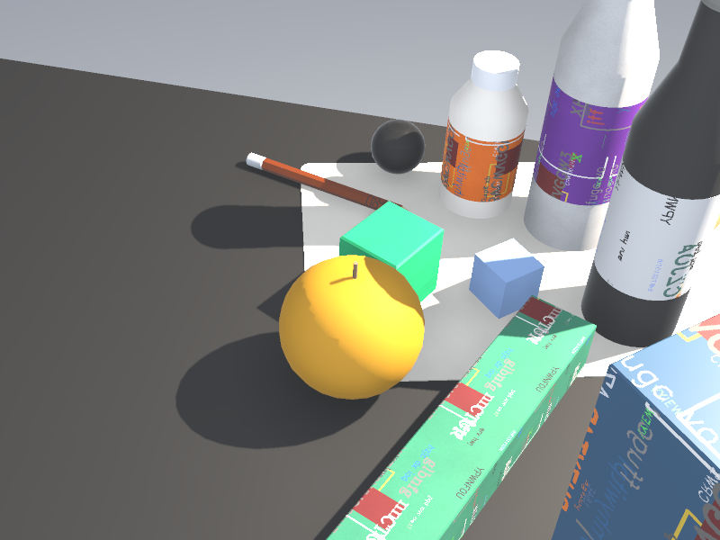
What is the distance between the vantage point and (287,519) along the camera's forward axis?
19.20 inches

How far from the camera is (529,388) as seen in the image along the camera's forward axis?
513mm

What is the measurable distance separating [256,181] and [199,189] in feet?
0.138

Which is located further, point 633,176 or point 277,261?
point 277,261

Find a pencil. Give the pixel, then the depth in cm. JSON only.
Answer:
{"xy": [316, 182], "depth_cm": 68.6}

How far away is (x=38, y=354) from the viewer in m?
0.563

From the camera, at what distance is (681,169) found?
0.501 metres

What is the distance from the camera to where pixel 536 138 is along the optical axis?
7.380ft

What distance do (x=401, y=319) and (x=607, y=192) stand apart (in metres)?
0.197

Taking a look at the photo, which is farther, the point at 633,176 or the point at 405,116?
the point at 405,116

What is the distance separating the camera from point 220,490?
499mm

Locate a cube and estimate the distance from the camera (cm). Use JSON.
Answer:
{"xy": [505, 277], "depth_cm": 58.5}

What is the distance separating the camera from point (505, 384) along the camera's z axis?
0.514 m

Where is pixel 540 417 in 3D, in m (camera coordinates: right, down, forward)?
(0.099, 0.081, 0.525)

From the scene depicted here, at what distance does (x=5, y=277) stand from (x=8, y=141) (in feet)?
0.504

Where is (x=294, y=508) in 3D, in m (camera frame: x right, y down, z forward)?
(-0.034, 0.123, 0.493)

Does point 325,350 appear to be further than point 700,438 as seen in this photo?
Yes

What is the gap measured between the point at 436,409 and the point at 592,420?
135mm

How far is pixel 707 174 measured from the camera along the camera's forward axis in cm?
50.2
